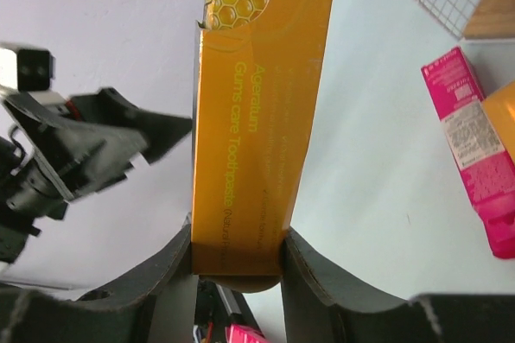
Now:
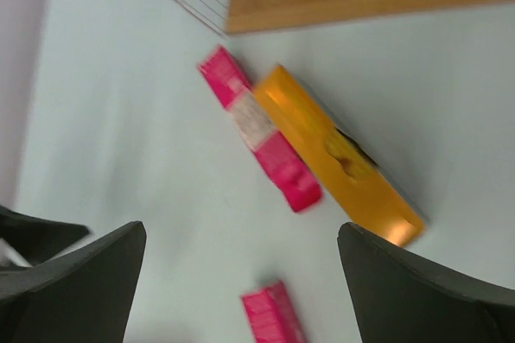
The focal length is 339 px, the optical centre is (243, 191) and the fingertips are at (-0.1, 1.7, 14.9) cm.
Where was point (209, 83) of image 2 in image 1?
[429, 87]
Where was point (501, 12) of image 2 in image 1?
out of view
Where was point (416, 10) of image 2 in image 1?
out of view
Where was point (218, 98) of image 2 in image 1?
[434, 104]
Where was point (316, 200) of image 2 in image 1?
out of view
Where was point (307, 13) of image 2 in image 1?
out of view
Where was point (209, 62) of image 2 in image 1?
[437, 65]
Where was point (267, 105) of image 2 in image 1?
[499, 120]
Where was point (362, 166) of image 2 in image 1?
out of view
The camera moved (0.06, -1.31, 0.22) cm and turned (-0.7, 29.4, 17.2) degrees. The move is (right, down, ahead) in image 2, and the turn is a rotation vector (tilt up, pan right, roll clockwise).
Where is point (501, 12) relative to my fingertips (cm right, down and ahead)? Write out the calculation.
Match in image 1: out of view, so can't triangulate
Depth by eye ≈ 25.0 cm
Right of the camera ≈ 19.3 cm
Down from the camera ≈ -13.4 cm
From the fingertips = (right, down, depth) - fingertips = (19.3, -13.4, 25.0) - (-0.1, 1.7, 14.9) = (19.4, -15.1, 10.1) cm
Between the fingers? no
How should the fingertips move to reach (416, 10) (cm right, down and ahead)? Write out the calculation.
Match in image 1: out of view, so can't triangulate
Depth by eye ≈ 27.5 cm
Right of the camera ≈ 14.3 cm
Down from the camera ≈ -14.9 cm
From the fingertips = (right, down, depth) - fingertips = (14.3, -14.9, 27.5) - (-0.1, 1.7, 14.9) = (14.4, -16.6, 12.6) cm
Between the fingers? no
